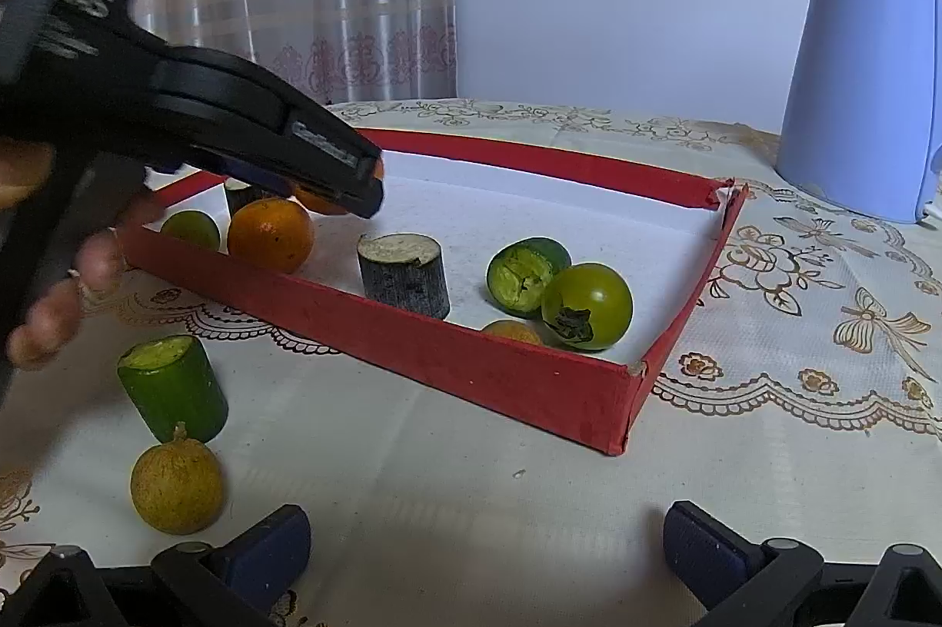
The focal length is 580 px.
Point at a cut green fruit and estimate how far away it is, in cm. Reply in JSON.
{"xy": [170, 381], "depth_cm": 16.7}
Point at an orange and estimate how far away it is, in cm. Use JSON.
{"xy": [268, 232], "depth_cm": 25.3}
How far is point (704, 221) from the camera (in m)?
0.298
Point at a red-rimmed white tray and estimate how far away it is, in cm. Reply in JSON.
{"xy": [661, 225], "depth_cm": 31.0}
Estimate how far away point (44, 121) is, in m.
0.098
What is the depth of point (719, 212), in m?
0.292
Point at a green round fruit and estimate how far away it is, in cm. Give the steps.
Pixel: (589, 305)
Opposite edges: (557, 275), (620, 337)
Apparent size = sqrt((620 - 557)^2 + (337 - 275)^2) = 88 px
Real size ≈ 3.2 cm
Depth = focal length * real size / apparent size = 580 * 3.2 / 88 = 21.1 cm
